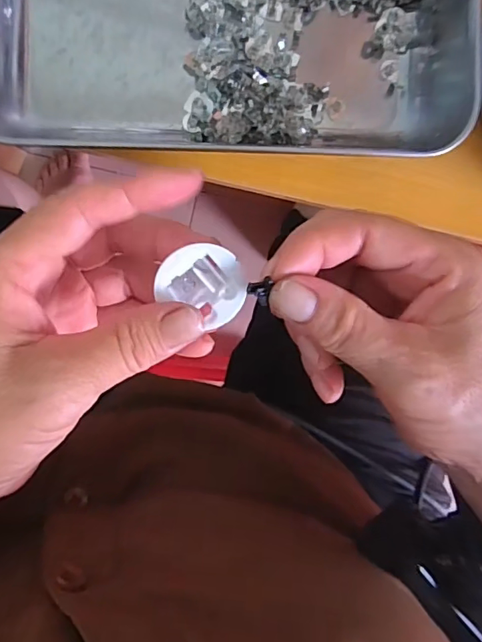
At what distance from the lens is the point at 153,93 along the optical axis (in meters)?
0.26

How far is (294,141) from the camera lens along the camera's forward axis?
272 mm

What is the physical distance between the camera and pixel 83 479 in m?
0.25

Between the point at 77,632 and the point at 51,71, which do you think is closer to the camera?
the point at 77,632

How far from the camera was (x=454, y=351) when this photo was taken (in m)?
0.18

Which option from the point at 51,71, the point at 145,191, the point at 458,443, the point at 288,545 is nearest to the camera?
the point at 145,191

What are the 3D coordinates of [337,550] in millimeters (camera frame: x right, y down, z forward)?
(39, 94, 232)

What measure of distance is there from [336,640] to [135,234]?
0.15m

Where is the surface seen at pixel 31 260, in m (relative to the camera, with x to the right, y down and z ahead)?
(-0.071, -0.021, 0.163)

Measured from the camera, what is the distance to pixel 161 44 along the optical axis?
260mm

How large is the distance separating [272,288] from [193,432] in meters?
0.15

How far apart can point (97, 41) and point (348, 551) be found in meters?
0.28

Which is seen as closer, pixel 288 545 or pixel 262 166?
pixel 288 545

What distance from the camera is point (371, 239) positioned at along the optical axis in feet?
0.59

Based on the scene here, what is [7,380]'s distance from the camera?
0.15 m

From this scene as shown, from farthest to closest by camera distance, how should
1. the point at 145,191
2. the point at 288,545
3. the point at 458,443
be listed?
the point at 288,545 → the point at 458,443 → the point at 145,191

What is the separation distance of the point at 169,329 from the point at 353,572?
12.6 cm

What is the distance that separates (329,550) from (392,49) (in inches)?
10.21

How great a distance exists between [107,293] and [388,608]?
0.516 ft

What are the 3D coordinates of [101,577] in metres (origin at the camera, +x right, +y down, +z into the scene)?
(-0.050, 0.089, 0.189)

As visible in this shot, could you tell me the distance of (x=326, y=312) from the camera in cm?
17.5

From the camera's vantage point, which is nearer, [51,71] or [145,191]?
[145,191]

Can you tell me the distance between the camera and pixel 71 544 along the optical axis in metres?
0.20
